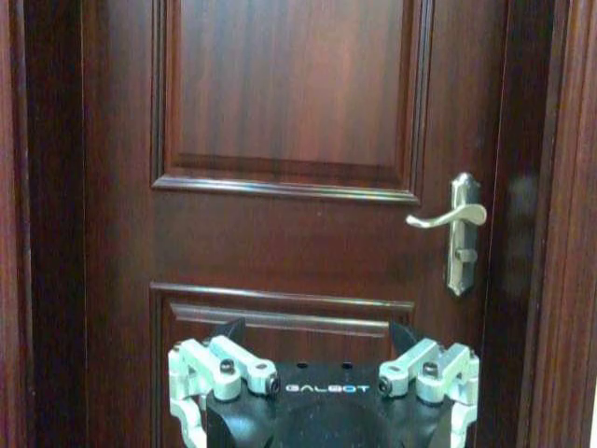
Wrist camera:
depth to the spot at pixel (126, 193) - 0.486 meters
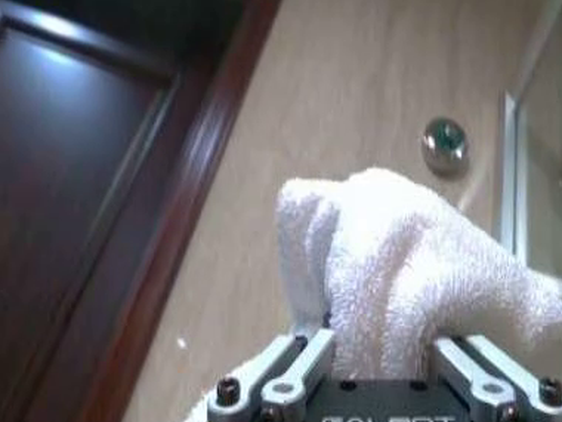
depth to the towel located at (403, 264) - 0.189 meters
